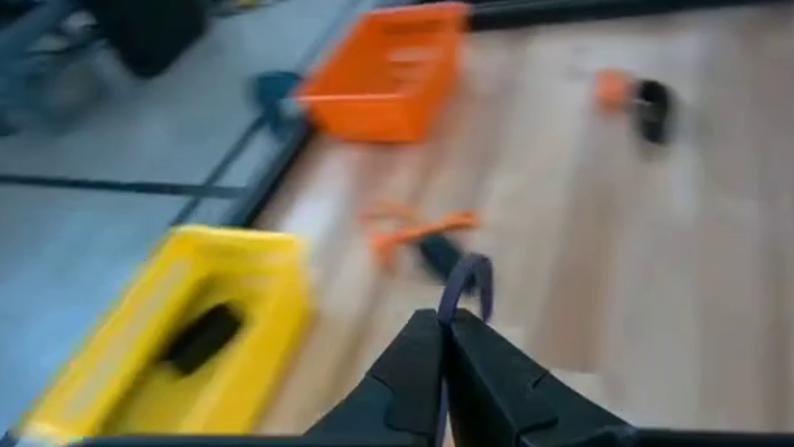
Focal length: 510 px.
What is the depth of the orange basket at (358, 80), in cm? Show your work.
True size ≈ 13.0 cm
Edge pixels: (318, 71), (457, 71)
Size in the image = 457 − 318 = 139 px
Depth = focal length × true size / size in the image = 510 × 13.0 / 139 = 47.7 cm
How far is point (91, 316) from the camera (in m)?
1.766
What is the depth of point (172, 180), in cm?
223.9
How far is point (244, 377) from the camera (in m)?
0.277
